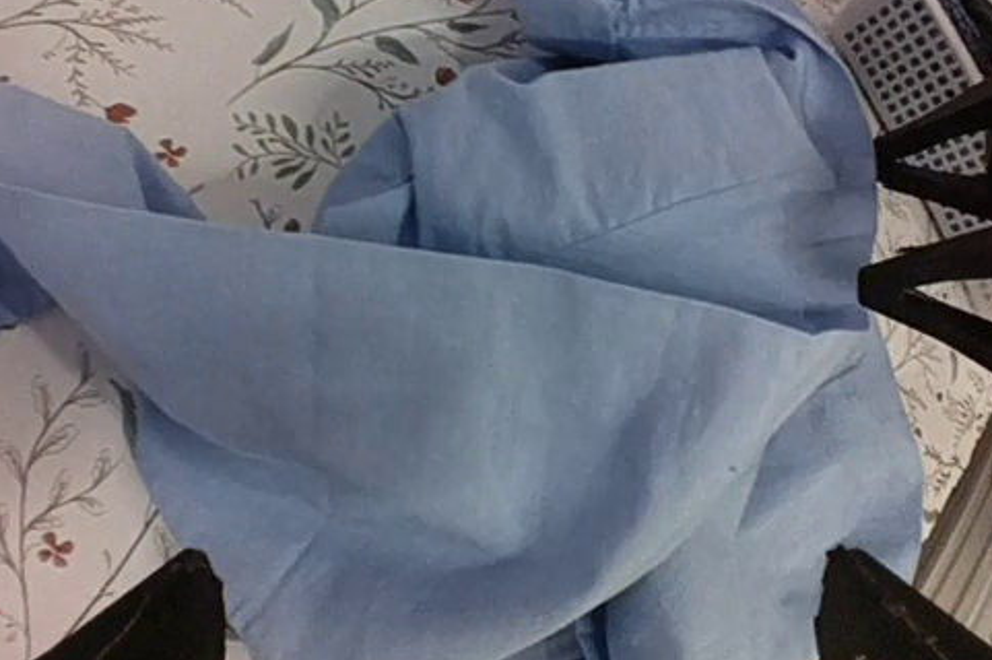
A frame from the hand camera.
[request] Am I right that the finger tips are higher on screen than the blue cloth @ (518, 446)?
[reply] No.
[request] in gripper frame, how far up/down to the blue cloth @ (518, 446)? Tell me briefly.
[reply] It's 1.5 inches down in the gripper's frame.
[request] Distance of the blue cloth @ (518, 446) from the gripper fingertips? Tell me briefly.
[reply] The blue cloth is 3.3 inches away.
